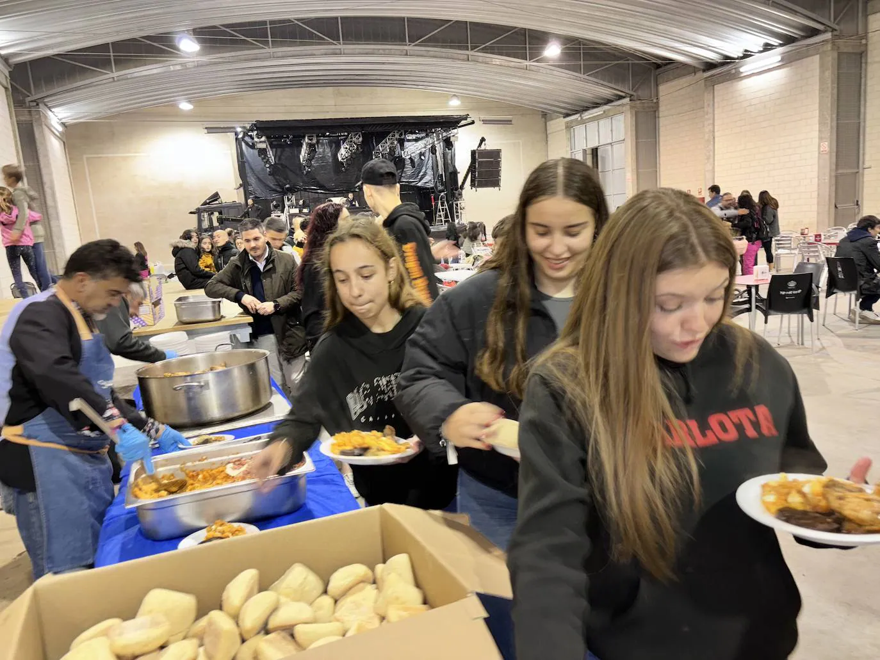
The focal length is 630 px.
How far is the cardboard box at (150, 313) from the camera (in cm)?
421.5
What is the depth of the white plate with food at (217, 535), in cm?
143.1
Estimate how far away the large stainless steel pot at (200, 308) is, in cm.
400.8
